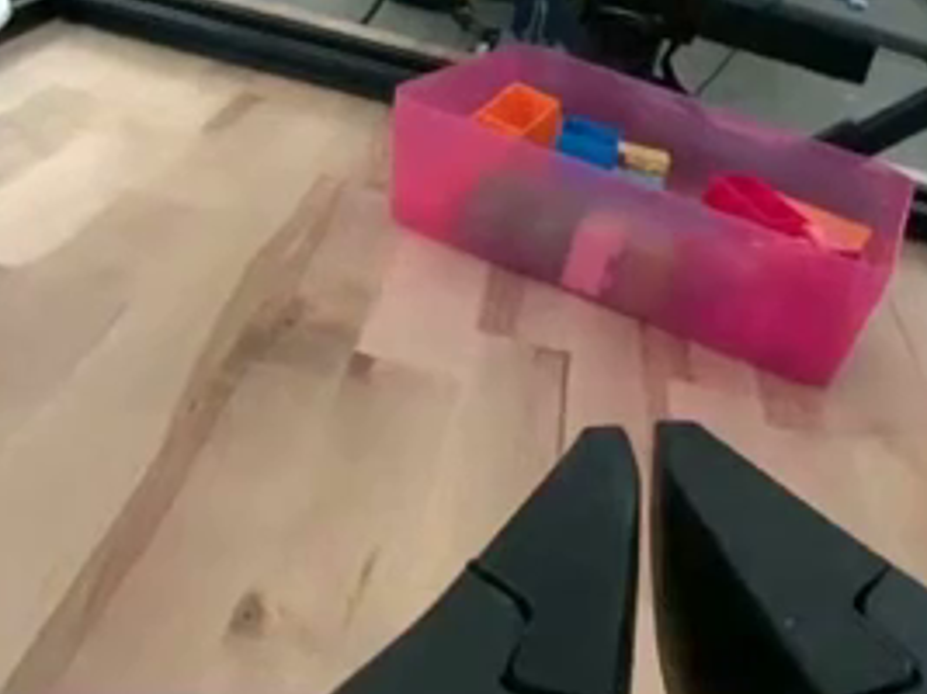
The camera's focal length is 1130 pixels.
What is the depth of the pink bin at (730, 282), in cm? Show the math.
Physical size ≈ 24.5 cm
Edge pixels: (392, 116), (884, 288)
Apparent size = √((884 - 392)² + (288 - 116)²) = 521 px
Distance from the camera = focal length × physical size / apparent size = 1130 × 24.5 / 521 = 53.1 cm
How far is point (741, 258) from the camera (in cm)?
51.6
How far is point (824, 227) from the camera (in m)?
0.637
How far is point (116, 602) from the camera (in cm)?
30.3
